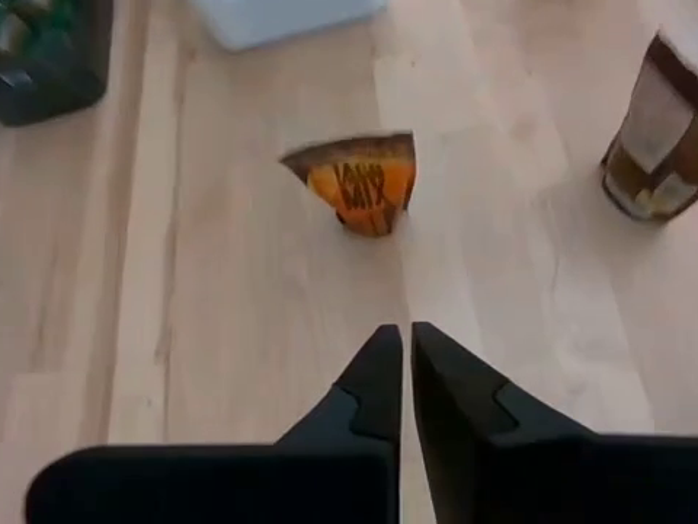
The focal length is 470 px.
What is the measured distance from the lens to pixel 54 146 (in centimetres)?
47.2

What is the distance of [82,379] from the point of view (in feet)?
1.212

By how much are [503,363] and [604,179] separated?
159 mm

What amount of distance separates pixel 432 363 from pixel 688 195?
0.936ft

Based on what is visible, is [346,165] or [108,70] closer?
[346,165]

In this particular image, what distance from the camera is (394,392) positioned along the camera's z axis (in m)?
0.074

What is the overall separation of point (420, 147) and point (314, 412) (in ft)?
1.157

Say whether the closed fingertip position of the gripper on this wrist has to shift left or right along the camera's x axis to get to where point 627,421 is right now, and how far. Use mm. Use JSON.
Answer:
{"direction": "right", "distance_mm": 163}

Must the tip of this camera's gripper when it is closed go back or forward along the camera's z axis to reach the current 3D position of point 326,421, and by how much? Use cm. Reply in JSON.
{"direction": "back", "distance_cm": 4.5}

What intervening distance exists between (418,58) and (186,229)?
0.257 meters

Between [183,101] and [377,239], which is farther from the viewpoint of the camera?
[183,101]

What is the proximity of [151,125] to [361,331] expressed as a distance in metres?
0.293

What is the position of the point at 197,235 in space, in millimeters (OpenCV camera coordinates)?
(-128, -23, 401)

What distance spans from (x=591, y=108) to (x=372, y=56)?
7.74 inches

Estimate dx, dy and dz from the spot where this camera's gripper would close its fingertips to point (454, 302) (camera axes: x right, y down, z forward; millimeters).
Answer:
(64, 10, 231)

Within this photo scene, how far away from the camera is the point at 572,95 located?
386mm

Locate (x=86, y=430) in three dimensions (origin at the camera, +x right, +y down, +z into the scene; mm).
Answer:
(-197, 126, 353)

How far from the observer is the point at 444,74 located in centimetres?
41.8

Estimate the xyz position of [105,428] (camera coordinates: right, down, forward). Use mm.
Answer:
(-181, 124, 351)

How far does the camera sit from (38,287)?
1.345 feet

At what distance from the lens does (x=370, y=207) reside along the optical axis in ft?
1.114

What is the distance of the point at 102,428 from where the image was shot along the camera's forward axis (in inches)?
13.84

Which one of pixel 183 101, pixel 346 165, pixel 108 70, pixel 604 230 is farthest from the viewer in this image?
pixel 108 70

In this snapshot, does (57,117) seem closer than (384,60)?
No

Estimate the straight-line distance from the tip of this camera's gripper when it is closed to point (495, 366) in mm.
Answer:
233

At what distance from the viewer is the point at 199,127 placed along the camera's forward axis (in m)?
0.446

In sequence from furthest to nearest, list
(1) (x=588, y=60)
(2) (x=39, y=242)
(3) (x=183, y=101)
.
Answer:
1. (3) (x=183, y=101)
2. (2) (x=39, y=242)
3. (1) (x=588, y=60)
